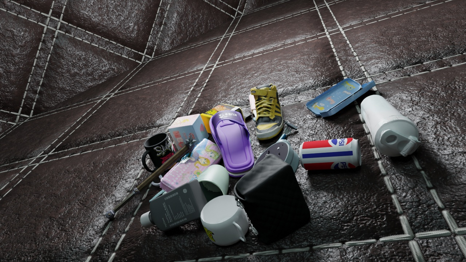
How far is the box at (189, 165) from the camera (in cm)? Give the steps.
Opposite edges: (162, 189), (217, 145)
True size ≈ 19.6 cm
Size in pixels = √((217 − 162)² + (189 − 145)²) = 70 px
Focal length ≈ 330 px
Depth = focal length × true size / size in pixels = 330 × 19.6 / 70 = 92.4 cm
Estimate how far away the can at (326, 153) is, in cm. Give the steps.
Opposite edges: (299, 156), (361, 151)
True size ≈ 14.7 cm
Size in pixels = √((361 − 299)² + (156 − 151)²) = 62 px
Depth = focal length × true size / size in pixels = 330 × 14.7 / 62 = 78.2 cm
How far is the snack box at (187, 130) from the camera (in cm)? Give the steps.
Opposite edges: (170, 136), (203, 123)
True size ≈ 12.0 cm
Size in pixels = √((203 − 170)² + (136 − 123)²) = 35 px
Depth = focal length × true size / size in pixels = 330 × 12.0 / 35 = 113.1 cm
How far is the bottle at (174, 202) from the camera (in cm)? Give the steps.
Opposite edges: (141, 224), (204, 195)
True size ≈ 16.3 cm
Size in pixels = √((204 − 141)² + (224 − 195)²) = 69 px
Depth = focal length × true size / size in pixels = 330 × 16.3 / 69 = 78.0 cm
